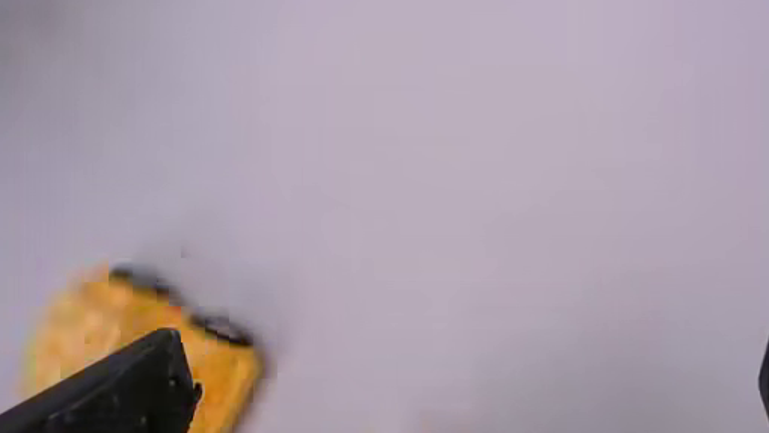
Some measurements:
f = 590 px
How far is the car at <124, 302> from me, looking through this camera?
229mm.
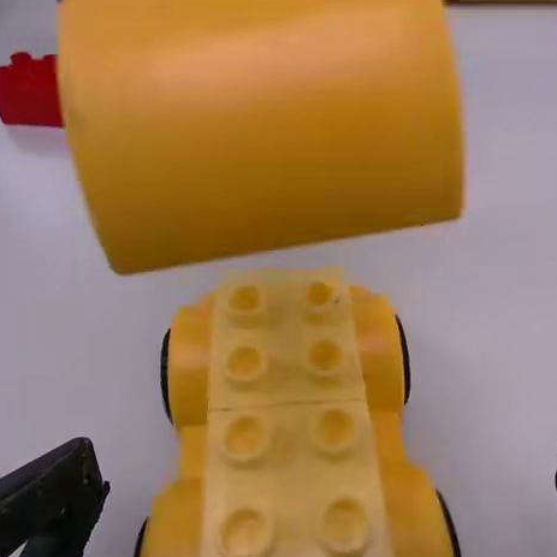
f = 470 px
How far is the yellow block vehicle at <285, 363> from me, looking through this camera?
97mm.
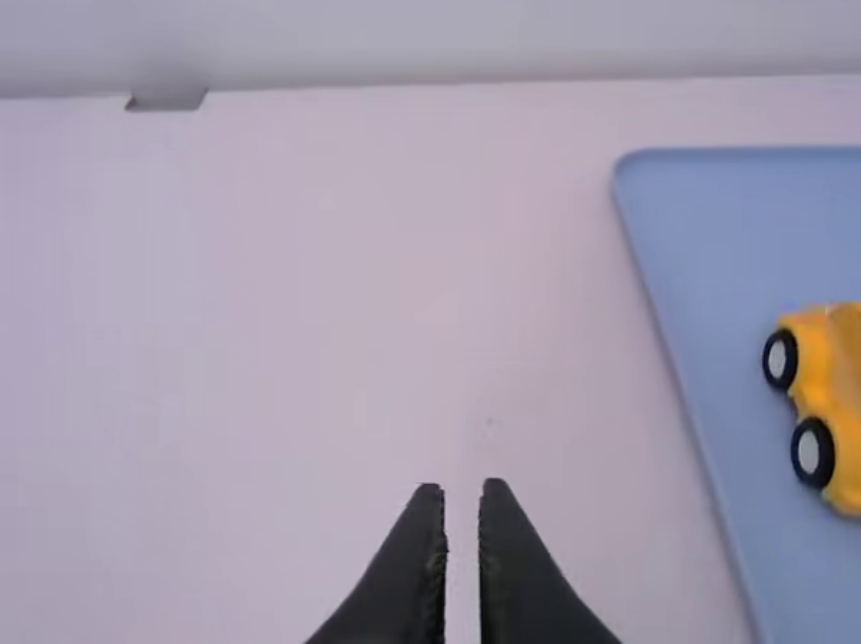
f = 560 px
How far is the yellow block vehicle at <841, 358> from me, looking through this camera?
237mm.
